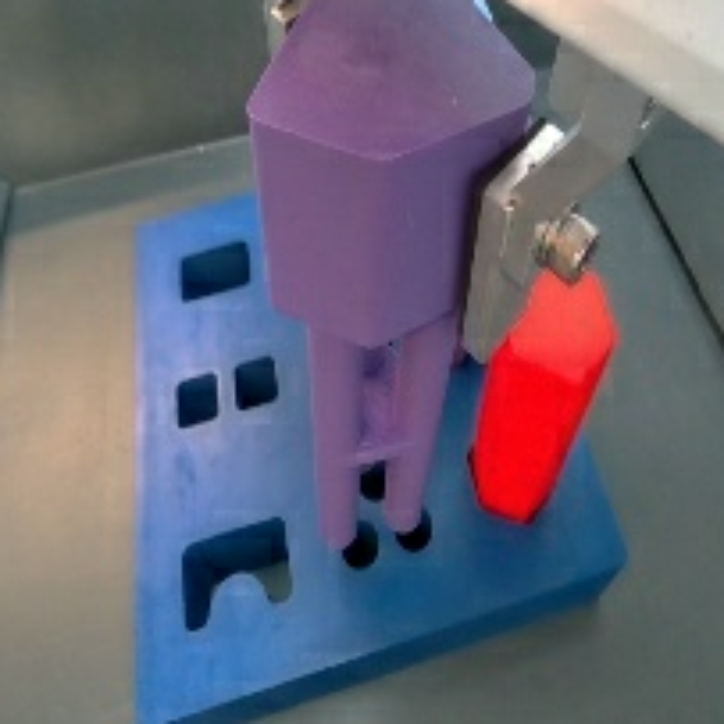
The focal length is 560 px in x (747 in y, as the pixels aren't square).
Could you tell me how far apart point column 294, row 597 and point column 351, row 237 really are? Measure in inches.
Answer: 7.0 inches.
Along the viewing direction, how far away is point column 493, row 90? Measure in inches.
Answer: 4.7 inches.
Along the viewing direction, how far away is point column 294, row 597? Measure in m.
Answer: 0.262 meters.
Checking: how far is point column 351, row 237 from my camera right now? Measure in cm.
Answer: 12.1 centimeters.
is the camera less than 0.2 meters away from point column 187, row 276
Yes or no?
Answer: No.
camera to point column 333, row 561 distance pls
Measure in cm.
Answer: 26.7 centimeters.
